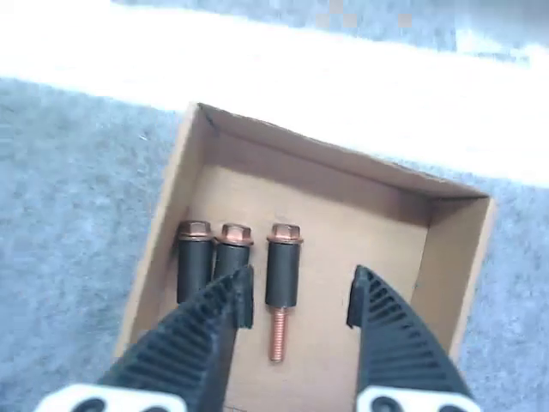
Q: Give the 3D coordinates of the copper bolt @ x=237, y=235 relative to the camera origin, in m, with the axis convention x right, y down, z forward.
A: (-0.025, 0.015, 0.202)
